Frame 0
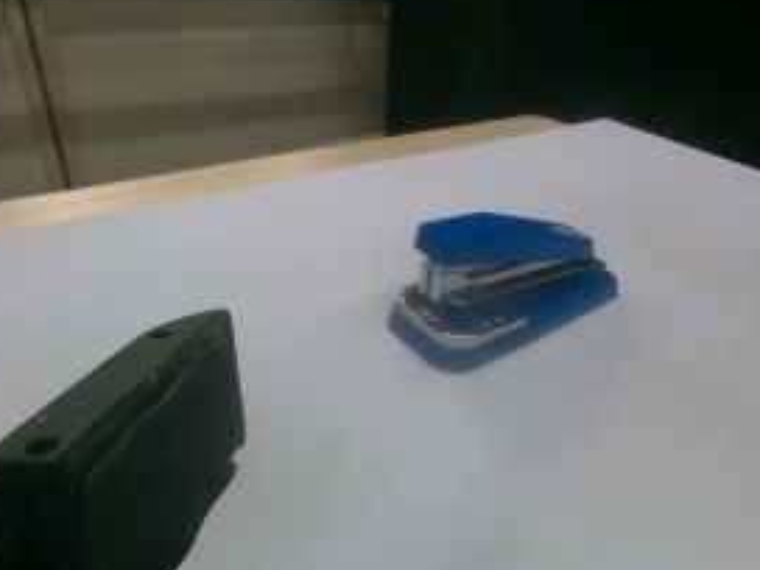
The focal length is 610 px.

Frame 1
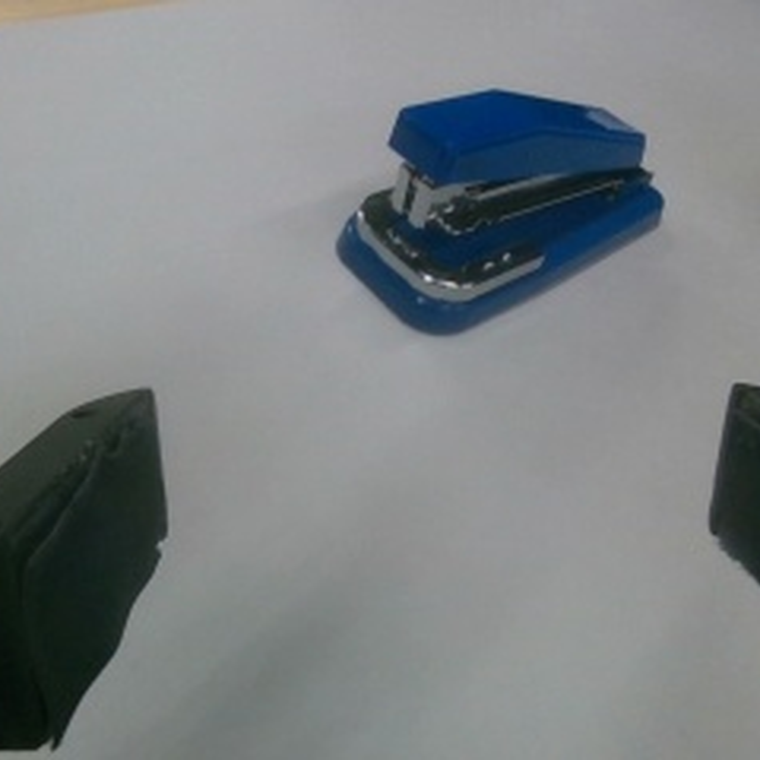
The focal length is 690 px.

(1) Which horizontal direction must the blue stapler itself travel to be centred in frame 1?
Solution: Left
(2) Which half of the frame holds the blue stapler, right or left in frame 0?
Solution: Right
